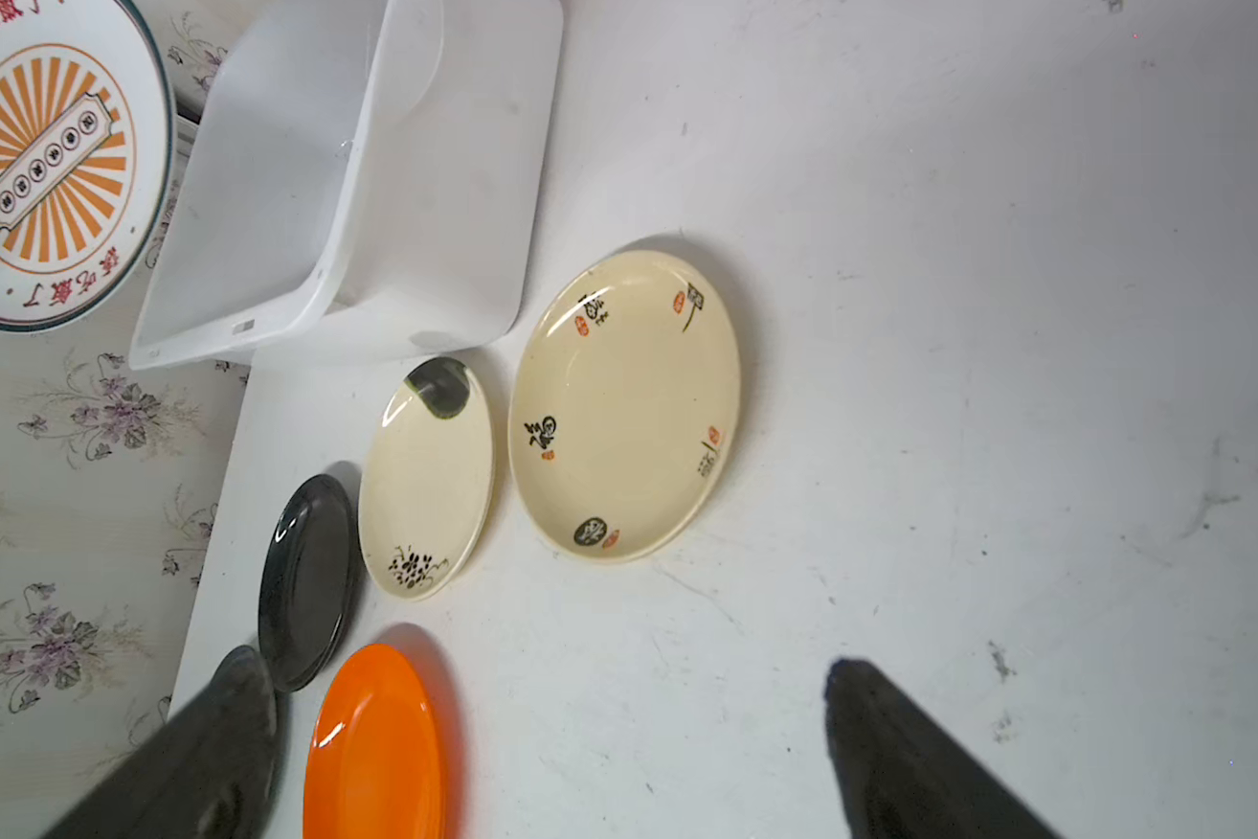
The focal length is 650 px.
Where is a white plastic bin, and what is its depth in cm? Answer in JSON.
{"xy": [348, 236], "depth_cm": 31.3}
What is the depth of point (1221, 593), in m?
0.175
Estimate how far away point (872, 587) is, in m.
0.237
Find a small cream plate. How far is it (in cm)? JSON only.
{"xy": [629, 371], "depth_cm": 35.1}
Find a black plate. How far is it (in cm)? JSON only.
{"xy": [310, 571], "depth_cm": 52.9}
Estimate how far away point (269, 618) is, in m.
0.533
